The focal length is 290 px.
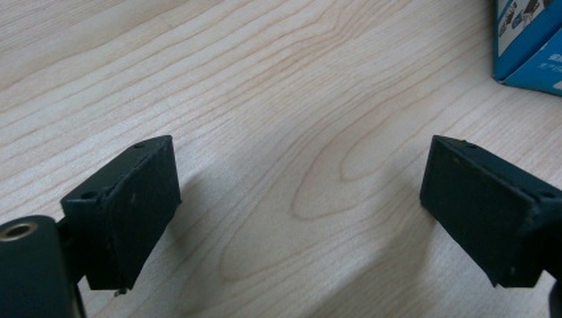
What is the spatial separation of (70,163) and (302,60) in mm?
99

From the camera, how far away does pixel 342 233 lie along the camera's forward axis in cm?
9.4

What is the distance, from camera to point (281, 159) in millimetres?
105

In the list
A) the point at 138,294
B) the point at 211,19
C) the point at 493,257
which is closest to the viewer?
the point at 493,257

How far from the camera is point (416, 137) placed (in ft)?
0.357

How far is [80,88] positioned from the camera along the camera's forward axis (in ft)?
0.386

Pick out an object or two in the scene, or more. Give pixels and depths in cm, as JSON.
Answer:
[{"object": "box", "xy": [530, 40], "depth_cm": 10.2}]

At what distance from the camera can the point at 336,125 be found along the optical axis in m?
0.111

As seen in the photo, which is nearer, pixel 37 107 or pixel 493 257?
pixel 493 257

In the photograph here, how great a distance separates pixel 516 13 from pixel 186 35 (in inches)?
5.38

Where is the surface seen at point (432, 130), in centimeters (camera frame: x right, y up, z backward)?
(5.9, 1.1, -11.0)

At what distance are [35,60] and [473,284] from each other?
0.188 m

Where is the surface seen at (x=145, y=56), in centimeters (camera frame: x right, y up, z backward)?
(-5.9, 4.5, -12.5)

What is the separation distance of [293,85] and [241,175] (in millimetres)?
44

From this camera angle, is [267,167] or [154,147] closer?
[154,147]

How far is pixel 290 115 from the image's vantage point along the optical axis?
0.369ft

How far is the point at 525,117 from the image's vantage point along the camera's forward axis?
0.367 ft

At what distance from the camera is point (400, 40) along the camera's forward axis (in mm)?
129
